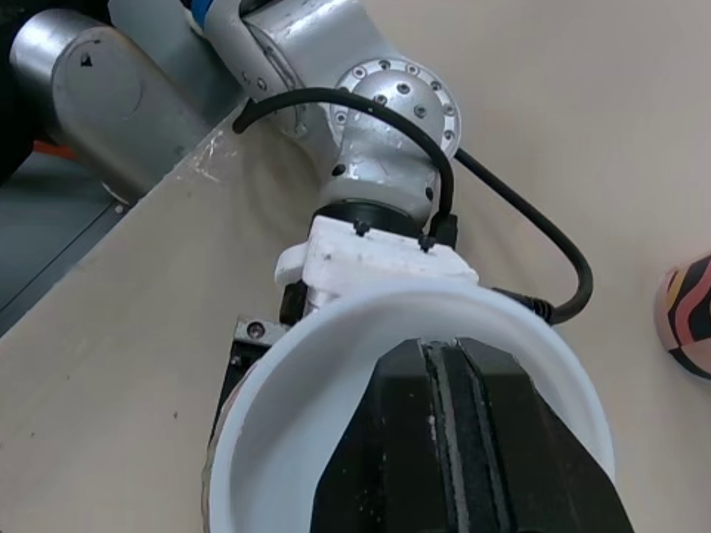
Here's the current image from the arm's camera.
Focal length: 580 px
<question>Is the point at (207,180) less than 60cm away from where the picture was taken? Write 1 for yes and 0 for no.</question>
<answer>1</answer>
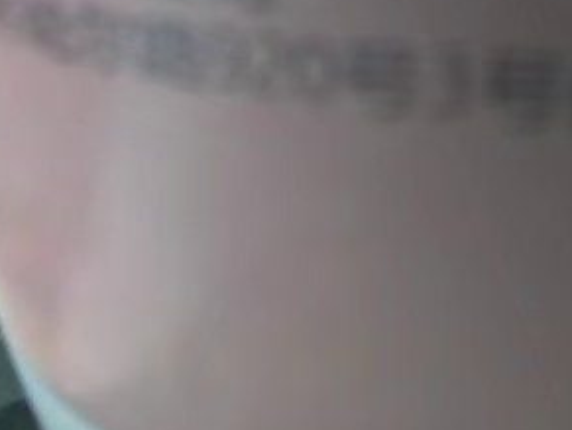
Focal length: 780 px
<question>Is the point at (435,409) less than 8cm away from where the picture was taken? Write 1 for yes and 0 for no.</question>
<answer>1</answer>
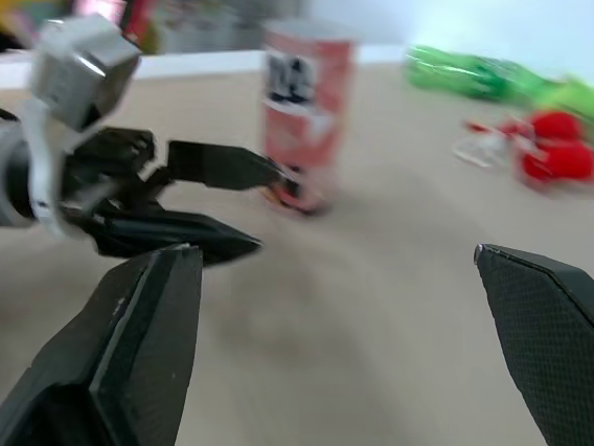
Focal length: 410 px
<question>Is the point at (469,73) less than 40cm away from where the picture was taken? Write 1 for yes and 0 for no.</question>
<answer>0</answer>
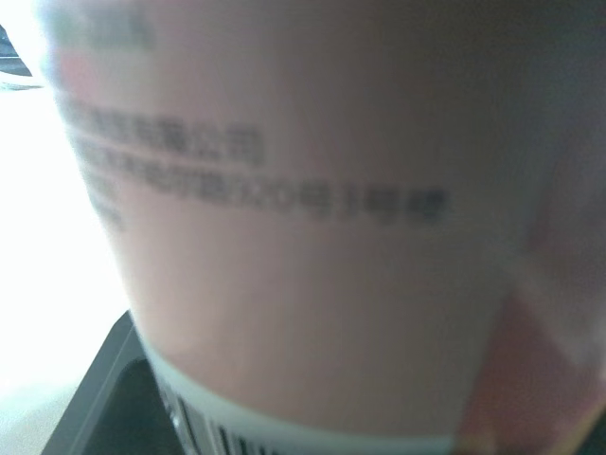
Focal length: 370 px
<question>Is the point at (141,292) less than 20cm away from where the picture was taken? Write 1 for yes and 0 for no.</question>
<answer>1</answer>
